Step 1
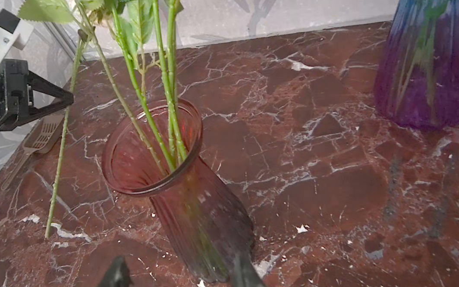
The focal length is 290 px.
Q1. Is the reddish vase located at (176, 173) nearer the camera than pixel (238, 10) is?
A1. Yes.

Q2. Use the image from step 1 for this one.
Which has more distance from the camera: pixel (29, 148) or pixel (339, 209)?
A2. Pixel (29, 148).

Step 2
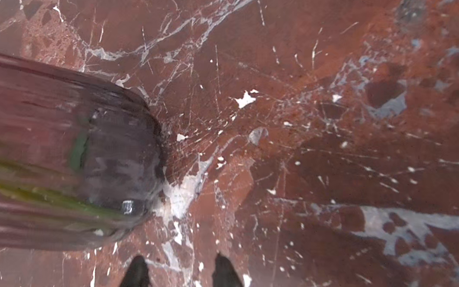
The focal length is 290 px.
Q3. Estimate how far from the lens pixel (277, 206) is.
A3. 178 mm.

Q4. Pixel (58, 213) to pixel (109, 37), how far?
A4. 164 mm.

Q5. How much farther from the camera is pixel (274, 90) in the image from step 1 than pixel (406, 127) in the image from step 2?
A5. 390 mm.

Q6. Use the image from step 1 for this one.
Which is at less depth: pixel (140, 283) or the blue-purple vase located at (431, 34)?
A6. The blue-purple vase located at (431, 34).

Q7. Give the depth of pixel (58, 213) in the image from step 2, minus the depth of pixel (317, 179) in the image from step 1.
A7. -310 mm.

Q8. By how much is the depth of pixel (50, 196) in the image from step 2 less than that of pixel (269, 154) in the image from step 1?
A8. 359 mm.

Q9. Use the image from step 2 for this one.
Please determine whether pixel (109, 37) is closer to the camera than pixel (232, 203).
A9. No.

